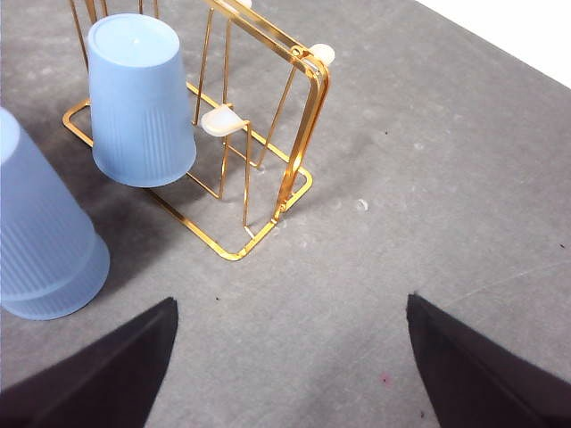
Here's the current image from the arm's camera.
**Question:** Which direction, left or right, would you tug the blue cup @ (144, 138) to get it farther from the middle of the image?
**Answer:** left

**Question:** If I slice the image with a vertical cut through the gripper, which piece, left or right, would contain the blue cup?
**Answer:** left

